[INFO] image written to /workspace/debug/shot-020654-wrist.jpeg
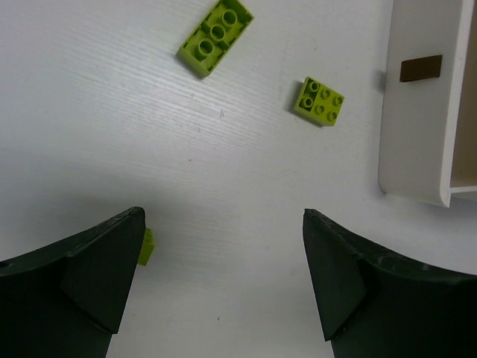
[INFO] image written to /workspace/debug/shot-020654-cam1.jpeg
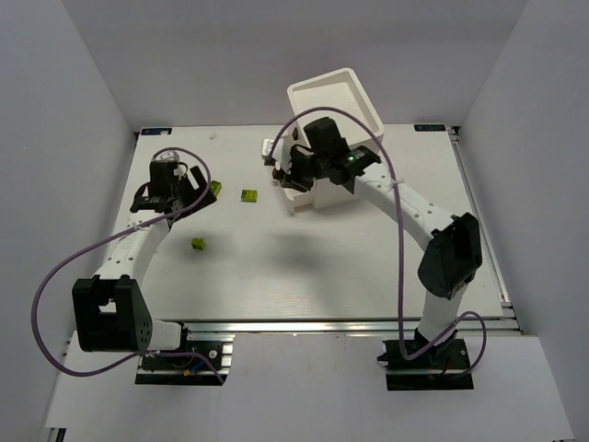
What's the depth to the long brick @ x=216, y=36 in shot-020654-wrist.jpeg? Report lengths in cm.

Approx. 24.9 centimeters

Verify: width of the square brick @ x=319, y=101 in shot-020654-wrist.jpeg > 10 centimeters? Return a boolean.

False

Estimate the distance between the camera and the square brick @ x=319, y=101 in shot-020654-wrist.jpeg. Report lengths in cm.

Approx. 28.6 centimeters

